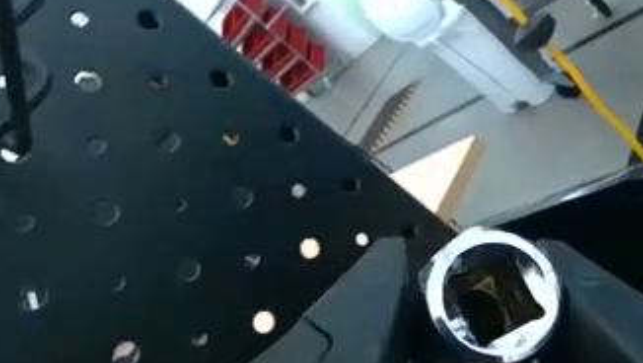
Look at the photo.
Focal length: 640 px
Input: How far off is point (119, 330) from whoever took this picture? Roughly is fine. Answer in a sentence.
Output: The z-distance from the camera to point (119, 330) is 17 cm.
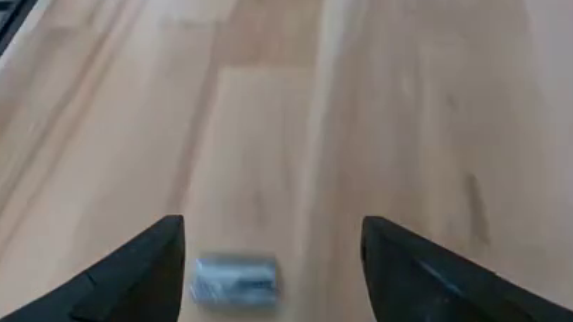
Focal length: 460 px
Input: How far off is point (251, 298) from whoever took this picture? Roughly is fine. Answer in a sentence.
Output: The z-distance from the camera to point (251, 298) is 14 cm.
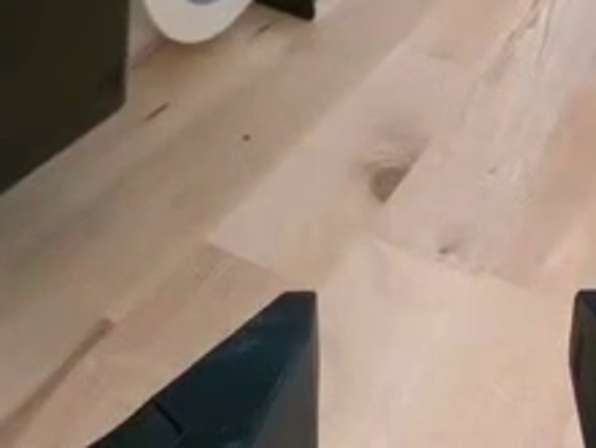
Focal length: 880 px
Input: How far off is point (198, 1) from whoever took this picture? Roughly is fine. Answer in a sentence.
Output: The z-distance from the camera to point (198, 1) is 37 cm.
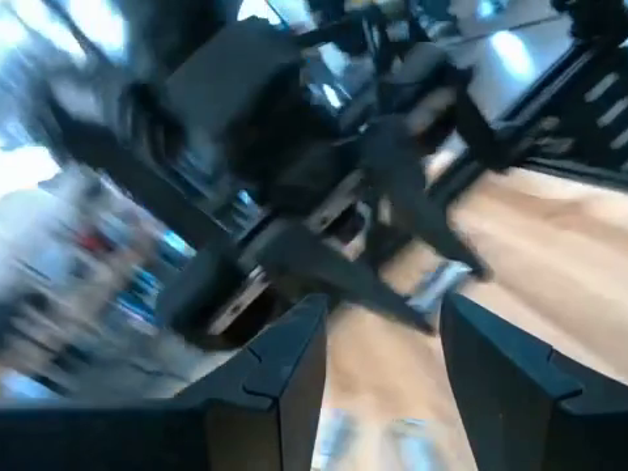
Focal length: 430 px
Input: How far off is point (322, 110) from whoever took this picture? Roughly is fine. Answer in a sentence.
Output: The z-distance from the camera to point (322, 110) is 20 cm.
